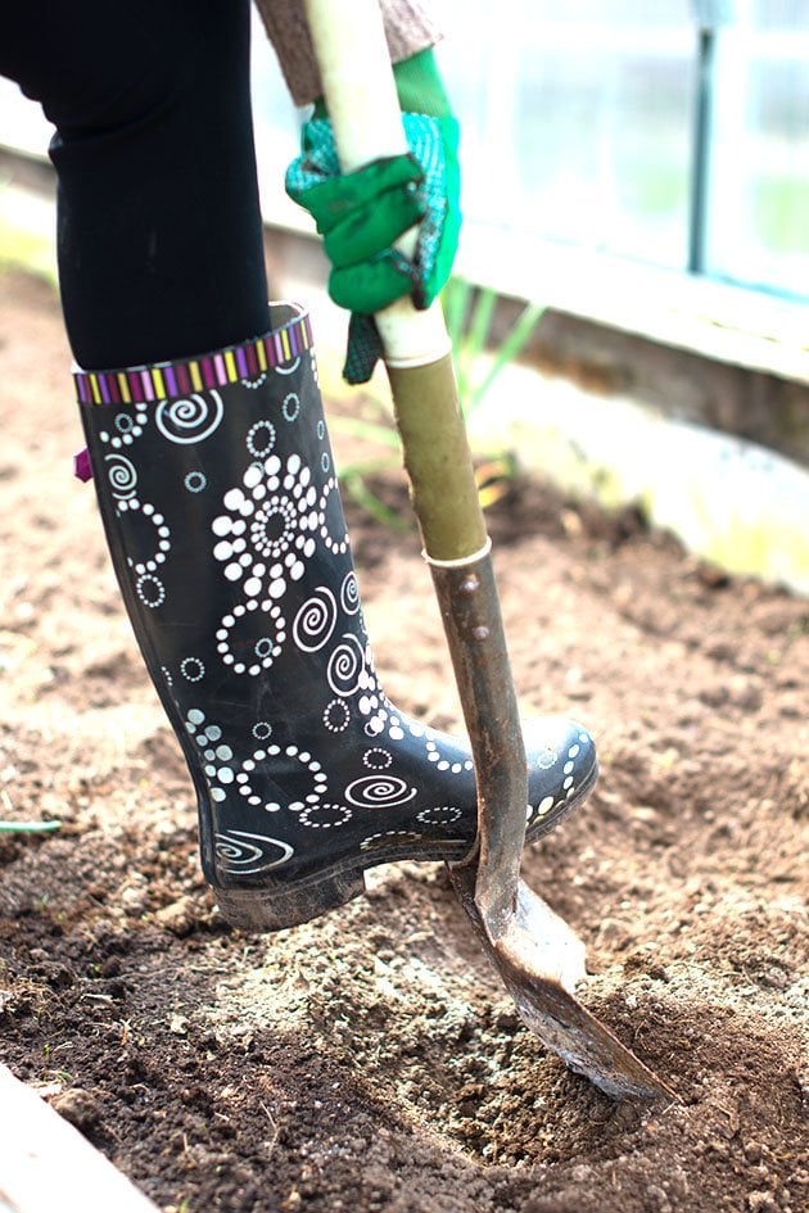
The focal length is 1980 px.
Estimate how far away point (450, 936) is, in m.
1.511
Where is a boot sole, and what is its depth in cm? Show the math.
Location: (340, 883)
Edge pixels: (225, 918), (587, 795)
Span in pixels = sqrt((587 - 225)^2 + (918 - 795)^2) = 382 px
True span ≈ 25.6 cm
Distance = focal length * true span / span in pixels = 1980 * 25.6 / 382 = 132.7 cm
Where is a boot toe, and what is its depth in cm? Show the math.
Location: (556, 770)
Edge pixels: (547, 832), (565, 716)
Span in pixels = sqrt((565 - 547)^2 + (832 - 716)^2) = 117 px
True span ≈ 8.2 cm
Distance = focal length * true span / span in pixels = 1980 * 8.2 / 117 = 138.8 cm
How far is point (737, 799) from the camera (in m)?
1.711
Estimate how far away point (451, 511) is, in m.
1.183
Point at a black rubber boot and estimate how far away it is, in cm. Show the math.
Location: (276, 634)
Edge pixels: (158, 367), (374, 860)
Span in pixels = sqrt((374 - 158)^2 + (860 - 367)^2) = 538 px
True span ≈ 33.9 cm
Distance = focal length * true span / span in pixels = 1980 * 33.9 / 538 = 124.8 cm
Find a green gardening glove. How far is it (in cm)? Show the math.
Location: (384, 209)
Edge pixels: (353, 381), (415, 55)
Span in pixels = sqrt((415 - 353)^2 + (381 - 55)^2) = 332 px
True span ≈ 19.0 cm
Distance = focal length * true span / span in pixels = 1980 * 19.0 / 332 = 113.3 cm
